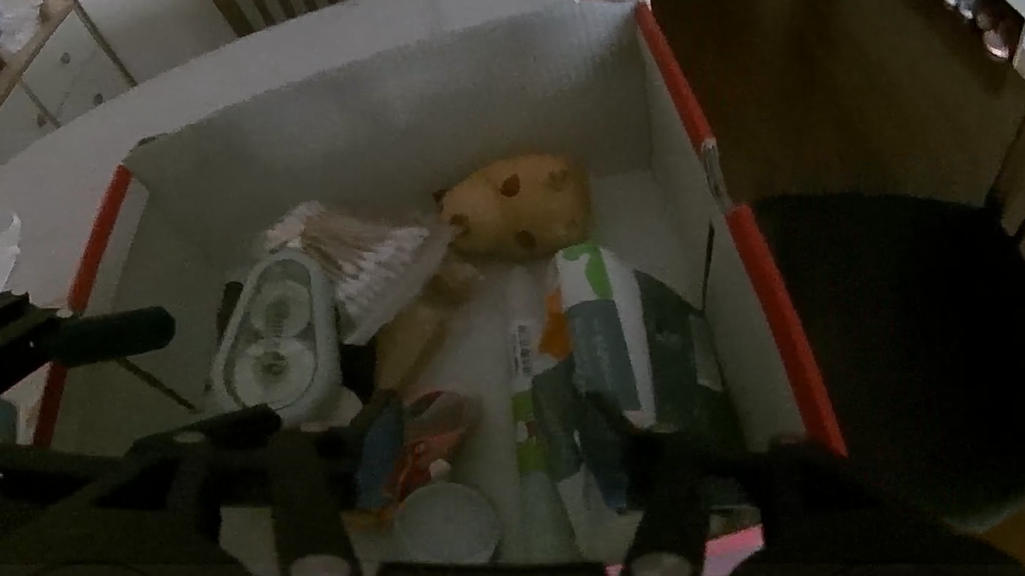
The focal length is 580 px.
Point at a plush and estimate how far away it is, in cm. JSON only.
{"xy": [525, 206], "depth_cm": 25.4}
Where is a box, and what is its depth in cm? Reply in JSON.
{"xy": [584, 81], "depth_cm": 25.8}
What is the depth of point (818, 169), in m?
1.185
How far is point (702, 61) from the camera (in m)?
1.456
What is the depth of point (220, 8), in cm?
107.8
